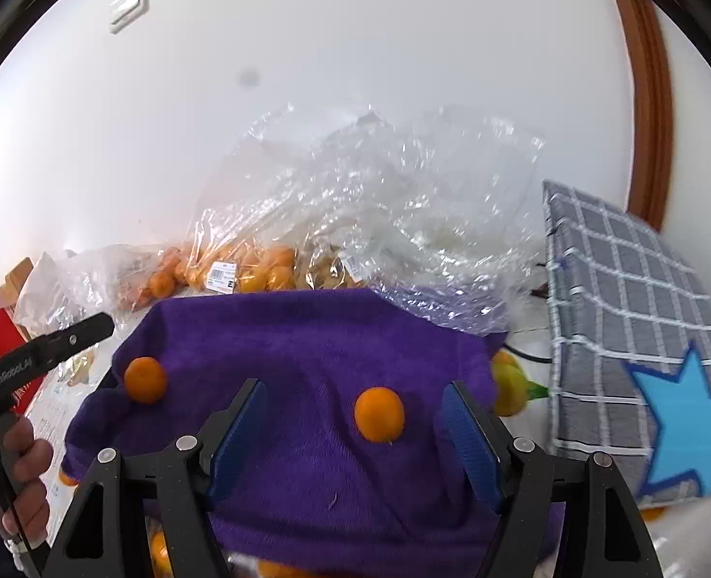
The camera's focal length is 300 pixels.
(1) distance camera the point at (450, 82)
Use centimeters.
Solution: Around 29.9 cm
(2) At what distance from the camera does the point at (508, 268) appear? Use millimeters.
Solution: Around 219 mm
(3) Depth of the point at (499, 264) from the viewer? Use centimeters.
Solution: Around 22.5 cm
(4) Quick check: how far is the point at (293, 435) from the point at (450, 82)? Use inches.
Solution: Around 16.5 in
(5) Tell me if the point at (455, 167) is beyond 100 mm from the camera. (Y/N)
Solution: Y
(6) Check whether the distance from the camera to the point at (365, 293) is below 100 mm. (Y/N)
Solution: N
